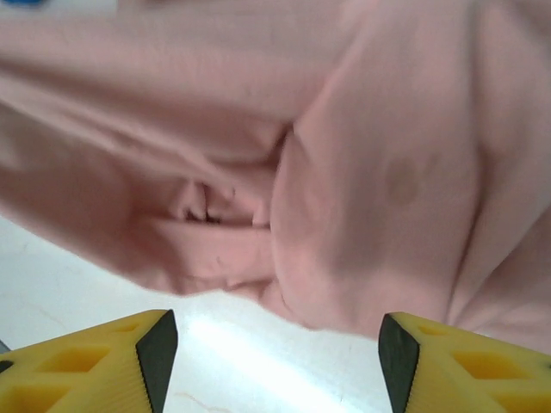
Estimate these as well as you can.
Which is the more distant of the spot at pixel <448, 113> and the spot at pixel <482, 357>?

The spot at pixel <448, 113> sits farther back.

What's the camera depth reading for the spot at pixel <424, 167>? (Unit: millimetres)

151mm from the camera.

I'd like the distance from the camera to the spot at pixel <541, 200>. (Unit: millimetres)

Maybe 143mm.

Estimate depth: the spot at pixel <322, 284>. (Unit: millimetres)

Around 167mm.

Say the depth of the spot at pixel <356, 291>. (Unit: millimetres)

167mm.

What depth would a depth sensor at the camera report for the spot at pixel <363, 226>? (Unit: millimetres)

That's 158mm.

